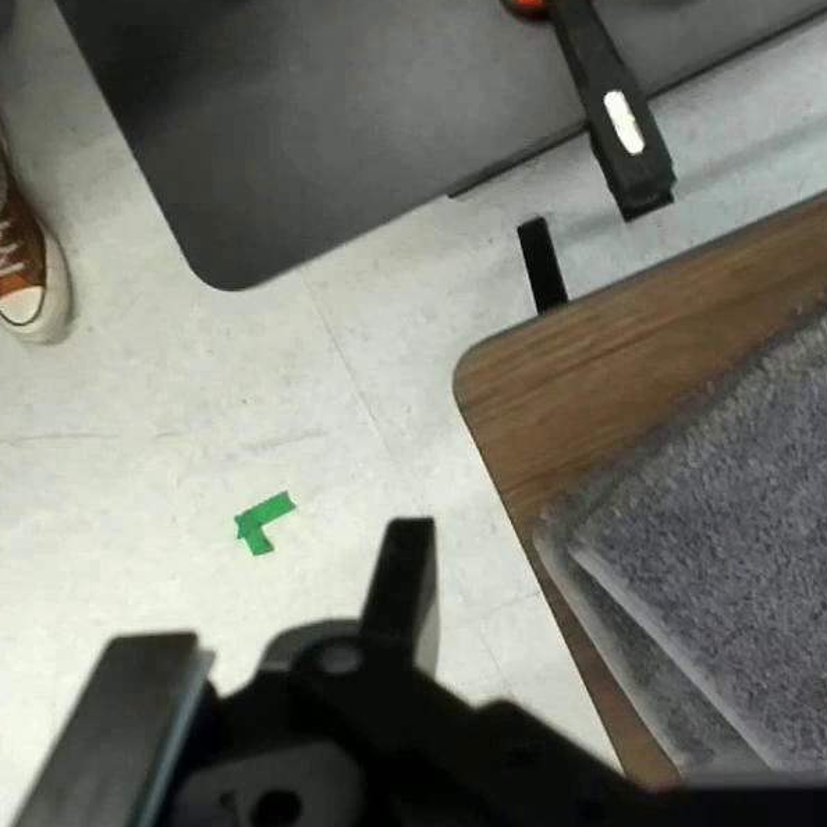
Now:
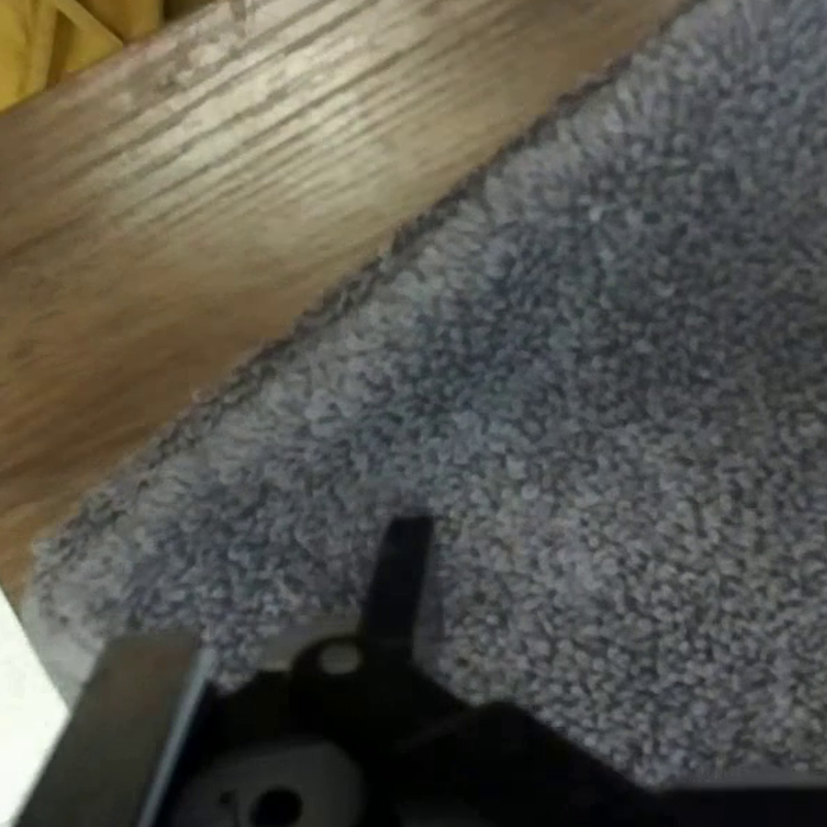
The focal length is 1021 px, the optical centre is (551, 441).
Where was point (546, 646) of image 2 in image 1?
[793, 570]
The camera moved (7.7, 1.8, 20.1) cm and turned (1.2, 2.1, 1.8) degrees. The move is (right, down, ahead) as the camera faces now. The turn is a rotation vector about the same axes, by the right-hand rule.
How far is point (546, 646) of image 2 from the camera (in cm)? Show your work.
Match in image 1: (793, 570)
Lens distortion: small
Without the rotation = (793, 570) rotated by (-1.2, -2.1, -1.8) degrees = (759, 584)
Shift in x = 759 - 546 = 213 px
Pixels from centre = 759 - 551 = 208 px
Depth = (focal length · move right - pixels from centre · move ahead) / shift = (1021 · 7.7 - 208 · 20.1) / 213 = (7861.7 - 4180.8) / 213 = 3680.9 / 213 = 17.3 cm
